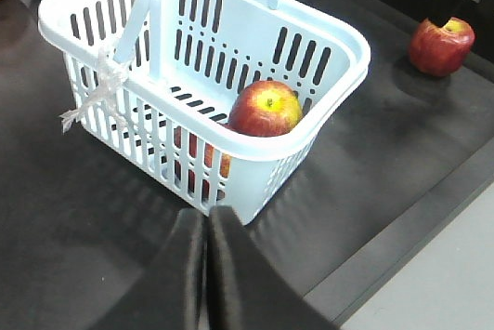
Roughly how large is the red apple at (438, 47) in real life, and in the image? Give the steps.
Real size ≈ 7.8 cm
Endpoints: (426, 73), (453, 18)
Apparent size = sqrt((453 - 426)^2 + (73 - 18)^2) = 61 px
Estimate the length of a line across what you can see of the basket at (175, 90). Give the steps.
Real size ≈ 24.8 cm
Endpoints: (98, 138), (312, 8)
Apparent size = sqrt((312 - 98)^2 + (138 - 8)^2) = 250 px
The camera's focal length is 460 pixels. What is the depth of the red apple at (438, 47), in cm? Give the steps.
Depth = focal length * real size / apparent size = 460 * 7.8 / 61 = 58.8 cm
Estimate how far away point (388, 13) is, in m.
0.74
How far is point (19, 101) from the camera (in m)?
0.54
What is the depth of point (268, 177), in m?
0.38
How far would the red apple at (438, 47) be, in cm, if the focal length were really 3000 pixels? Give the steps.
Depth = focal length * real size / apparent size = 3000 * 7.8 / 61 = 383.6 cm
